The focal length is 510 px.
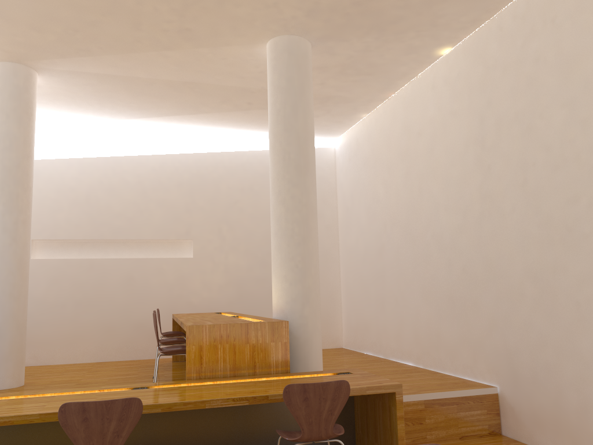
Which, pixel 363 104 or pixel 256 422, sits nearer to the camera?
pixel 256 422

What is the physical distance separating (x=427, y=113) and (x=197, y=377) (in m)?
3.53

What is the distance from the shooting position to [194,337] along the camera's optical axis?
12.1 ft

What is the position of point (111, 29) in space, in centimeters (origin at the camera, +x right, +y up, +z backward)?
(-168, 175, -466)

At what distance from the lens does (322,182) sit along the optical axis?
8051mm

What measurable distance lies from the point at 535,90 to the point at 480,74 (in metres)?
0.74

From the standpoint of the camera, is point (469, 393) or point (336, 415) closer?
point (336, 415)

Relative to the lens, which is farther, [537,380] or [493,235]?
[493,235]

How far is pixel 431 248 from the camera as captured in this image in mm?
5301

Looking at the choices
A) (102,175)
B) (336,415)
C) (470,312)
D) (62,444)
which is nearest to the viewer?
(336,415)

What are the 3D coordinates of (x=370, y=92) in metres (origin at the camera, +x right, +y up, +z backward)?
(0.89, 1.55, -6.13)

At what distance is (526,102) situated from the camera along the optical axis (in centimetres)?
397

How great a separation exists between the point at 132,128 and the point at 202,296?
261cm

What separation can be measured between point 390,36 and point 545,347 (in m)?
2.96

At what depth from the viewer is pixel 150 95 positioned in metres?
6.17

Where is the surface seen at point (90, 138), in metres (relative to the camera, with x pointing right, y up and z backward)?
(-2.94, 1.20, -7.34)

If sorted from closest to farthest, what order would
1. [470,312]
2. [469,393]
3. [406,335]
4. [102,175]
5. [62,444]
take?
[62,444] → [469,393] → [470,312] → [406,335] → [102,175]

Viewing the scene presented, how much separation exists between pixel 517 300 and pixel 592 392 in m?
0.88

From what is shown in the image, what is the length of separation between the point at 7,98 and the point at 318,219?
14.5 feet

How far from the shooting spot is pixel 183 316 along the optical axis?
5.76 metres

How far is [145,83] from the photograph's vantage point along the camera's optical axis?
5.82 m

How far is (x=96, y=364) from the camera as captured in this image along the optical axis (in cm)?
664

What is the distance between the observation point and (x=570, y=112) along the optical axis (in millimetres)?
3544
